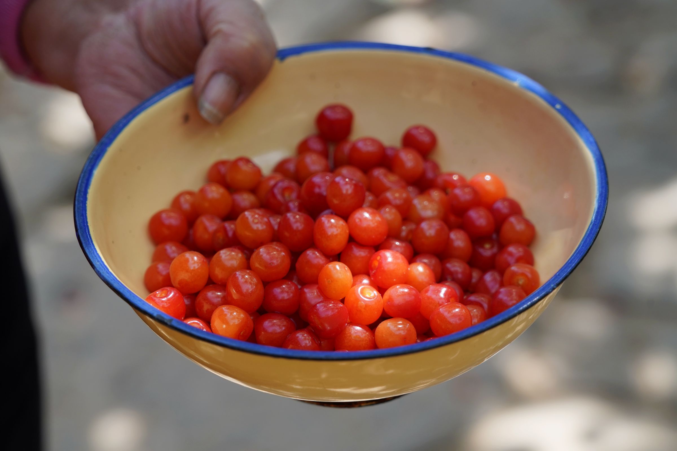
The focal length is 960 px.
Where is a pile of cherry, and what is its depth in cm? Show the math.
Location: (342, 245)
Endpoints: (152, 256), (534, 235)
Size in pixels = sqrt((534 - 152)**2 + (256 - 235)**2) = 383 px
Physical size ~ 13.1 cm
Depth = focal length * physical size / size in pixels = 960 * 13.1 / 383 = 32.8 cm
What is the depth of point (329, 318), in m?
0.296
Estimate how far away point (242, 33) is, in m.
0.356
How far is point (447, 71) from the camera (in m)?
0.358
